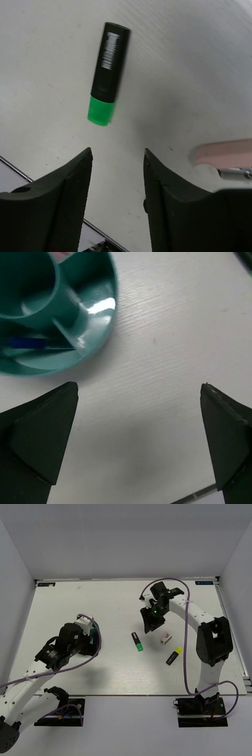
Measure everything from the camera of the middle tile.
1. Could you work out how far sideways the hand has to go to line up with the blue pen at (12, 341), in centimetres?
11.2 to the left
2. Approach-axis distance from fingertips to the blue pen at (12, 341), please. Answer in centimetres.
6.2
